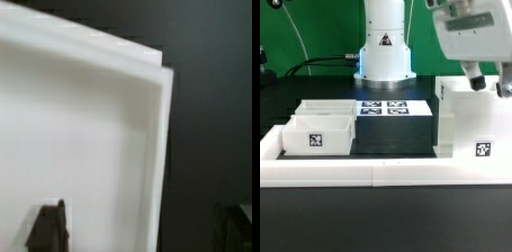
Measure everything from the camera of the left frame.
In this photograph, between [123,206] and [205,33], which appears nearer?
[123,206]

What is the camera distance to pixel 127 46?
0.541 feet

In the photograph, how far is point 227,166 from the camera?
0.212 meters

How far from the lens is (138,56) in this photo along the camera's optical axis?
6.54 inches

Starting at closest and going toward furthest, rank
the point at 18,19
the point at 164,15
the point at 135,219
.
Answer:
the point at 135,219, the point at 18,19, the point at 164,15

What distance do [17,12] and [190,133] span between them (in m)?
0.186

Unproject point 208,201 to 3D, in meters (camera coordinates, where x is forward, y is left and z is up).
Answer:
(0.211, -0.096, -0.051)

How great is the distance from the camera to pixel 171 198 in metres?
0.206

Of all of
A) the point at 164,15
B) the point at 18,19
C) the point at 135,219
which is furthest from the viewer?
the point at 164,15

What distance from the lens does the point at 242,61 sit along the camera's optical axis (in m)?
0.208

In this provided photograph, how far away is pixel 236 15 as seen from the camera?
20.5 cm

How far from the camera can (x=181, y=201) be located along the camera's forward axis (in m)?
0.208

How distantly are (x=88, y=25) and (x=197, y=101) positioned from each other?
0.130 meters

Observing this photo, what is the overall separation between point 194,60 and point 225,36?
4.0cm

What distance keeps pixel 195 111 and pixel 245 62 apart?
0.227ft

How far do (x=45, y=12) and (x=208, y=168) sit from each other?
8.04 inches

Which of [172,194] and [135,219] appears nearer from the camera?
[135,219]

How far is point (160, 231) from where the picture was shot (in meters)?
0.207

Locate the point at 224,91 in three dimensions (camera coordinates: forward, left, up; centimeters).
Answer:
(20.7, -11.2, 2.1)

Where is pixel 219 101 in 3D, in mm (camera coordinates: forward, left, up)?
(207, -107, 15)

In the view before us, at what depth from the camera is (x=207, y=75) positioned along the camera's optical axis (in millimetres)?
204

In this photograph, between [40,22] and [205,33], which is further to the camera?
[205,33]

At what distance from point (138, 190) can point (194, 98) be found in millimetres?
126
